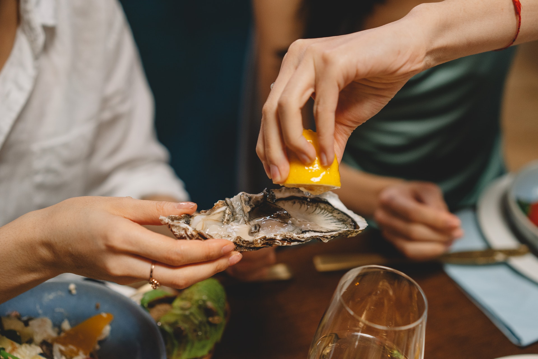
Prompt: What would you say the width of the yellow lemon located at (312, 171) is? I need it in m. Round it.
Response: My estimate is 0.04 metres.

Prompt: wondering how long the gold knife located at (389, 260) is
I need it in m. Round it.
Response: Somewhere around 0.18 metres.

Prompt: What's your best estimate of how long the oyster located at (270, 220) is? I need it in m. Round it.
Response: About 0.14 metres, I think.

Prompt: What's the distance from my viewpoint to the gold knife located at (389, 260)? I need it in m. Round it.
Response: About 0.38 metres from the camera.

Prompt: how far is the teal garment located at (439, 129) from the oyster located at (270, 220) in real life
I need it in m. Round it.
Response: Estimated: 0.31 metres.

